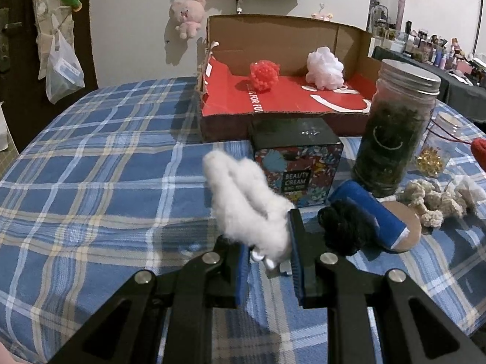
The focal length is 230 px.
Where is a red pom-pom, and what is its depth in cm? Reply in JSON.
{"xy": [263, 76], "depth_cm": 37.8}
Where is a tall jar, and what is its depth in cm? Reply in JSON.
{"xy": [397, 128], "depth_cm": 16.6}
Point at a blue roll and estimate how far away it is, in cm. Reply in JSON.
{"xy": [381, 217], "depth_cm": 15.8}
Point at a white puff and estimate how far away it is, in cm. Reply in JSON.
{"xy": [324, 68], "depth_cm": 41.1}
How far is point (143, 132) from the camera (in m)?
0.271
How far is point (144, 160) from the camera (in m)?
0.225
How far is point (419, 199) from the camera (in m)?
0.179
